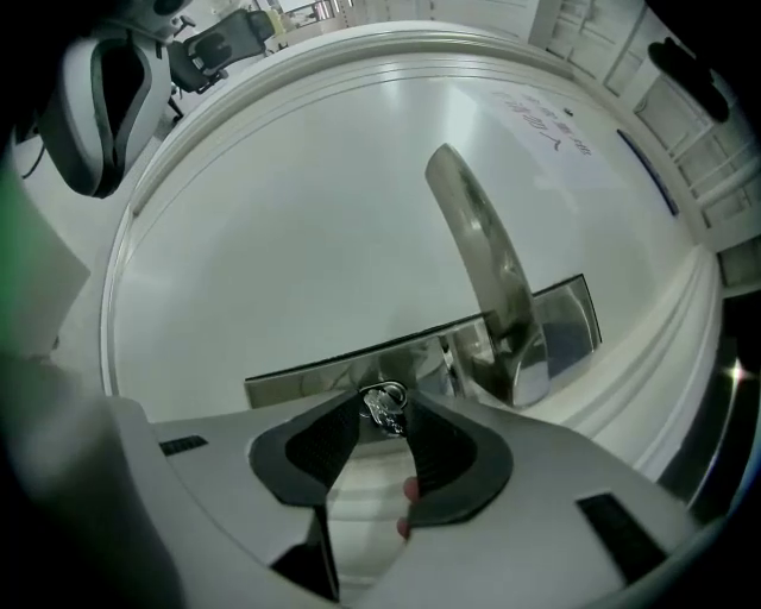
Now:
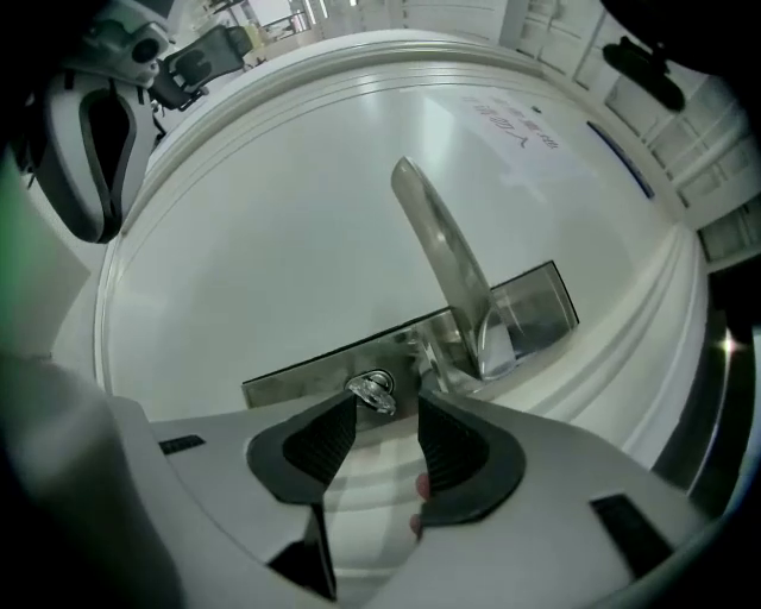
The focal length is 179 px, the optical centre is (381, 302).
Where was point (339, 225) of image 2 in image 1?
[358, 218]
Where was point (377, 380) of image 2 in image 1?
[390, 391]
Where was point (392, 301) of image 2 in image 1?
[412, 306]
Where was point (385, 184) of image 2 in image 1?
[416, 177]
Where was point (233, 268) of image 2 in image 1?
[243, 257]
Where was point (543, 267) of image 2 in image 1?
[573, 280]
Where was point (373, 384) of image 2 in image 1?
[385, 395]
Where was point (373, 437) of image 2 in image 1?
[381, 448]
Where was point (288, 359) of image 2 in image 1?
[295, 359]
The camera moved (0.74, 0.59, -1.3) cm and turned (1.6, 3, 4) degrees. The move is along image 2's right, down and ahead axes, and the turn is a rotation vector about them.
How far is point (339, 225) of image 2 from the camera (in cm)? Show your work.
In image 1: (358, 218)
Lens distortion: small
Corrected for the turn = (358, 218) rotated by (-1.6, -3, -4) degrees = (343, 225)
Shift in x = 343 − 339 = 4 px, too small to triangulate
Depth by eye ≈ 16.9 cm
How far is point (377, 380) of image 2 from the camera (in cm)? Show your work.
In image 1: (390, 391)
Lens distortion: small
Corrected for the turn = (390, 391) rotated by (-1.6, -3, -4) degrees = (387, 397)
Shift in y = 397 − 380 = 17 px
Pixels from centre = 397 − 302 = 95 px
Depth = (focal length × move down − pixels from centre × move ahead) / shift = (179 × 0.59 − 95 × (-1.3)) / 17 = (105.61 − (-123.5)) / 17 = 229.11 / 17 = 13.5 cm
